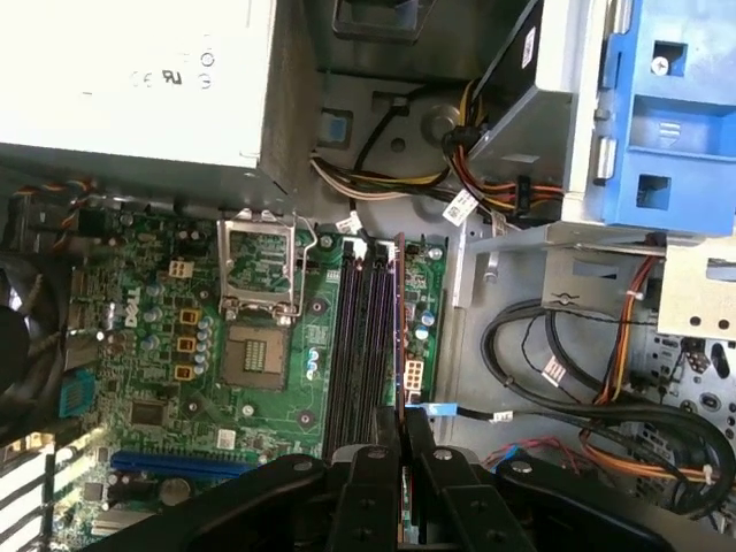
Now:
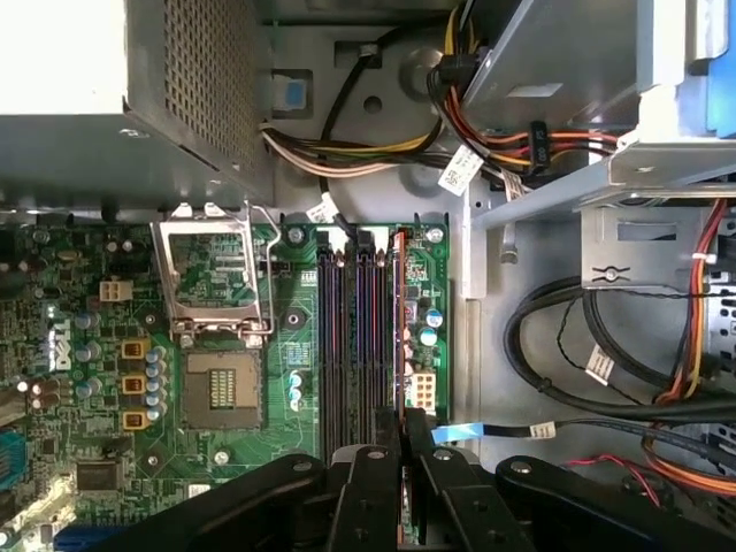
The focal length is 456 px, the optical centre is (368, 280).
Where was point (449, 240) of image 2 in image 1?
[446, 259]
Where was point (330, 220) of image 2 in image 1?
[354, 232]
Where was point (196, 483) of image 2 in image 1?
[224, 428]
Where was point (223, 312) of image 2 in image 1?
[263, 295]
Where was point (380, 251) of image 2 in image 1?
[391, 261]
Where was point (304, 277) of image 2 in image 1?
[328, 275]
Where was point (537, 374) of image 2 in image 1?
[504, 372]
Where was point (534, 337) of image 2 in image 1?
[504, 342]
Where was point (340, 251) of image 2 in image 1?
[361, 258]
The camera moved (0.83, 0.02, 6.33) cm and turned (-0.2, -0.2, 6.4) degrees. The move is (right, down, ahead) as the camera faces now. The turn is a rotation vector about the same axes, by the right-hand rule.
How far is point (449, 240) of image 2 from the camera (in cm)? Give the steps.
Same point in image 1: (446, 259)
Lens distortion: small
With the camera's turn undone = (446, 259) rotated by (0.2, 0.2, -6.4) degrees = (445, 249)
Disparity in y = 249 - 240 = 9 px, too small to triangulate
Estimated depth ~ 24.4 cm
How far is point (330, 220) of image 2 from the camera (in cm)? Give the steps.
Same point in image 1: (354, 232)
Lens distortion: small
With the camera's turn undone = (354, 232) rotated by (0.2, 0.2, -6.4) degrees = (350, 232)
Disparity in x = 350 - 330 = 20 px
Pixels from centre = 350 - 368 = -18 px
Depth = (focal length * move right - pixels from centre * move ahead) / disparity = (456 * 0.83 - (-18) * 6.33) / 20 = (378.48 - (-113.94)) / 20 = 492.42 / 20 = 24.6 cm
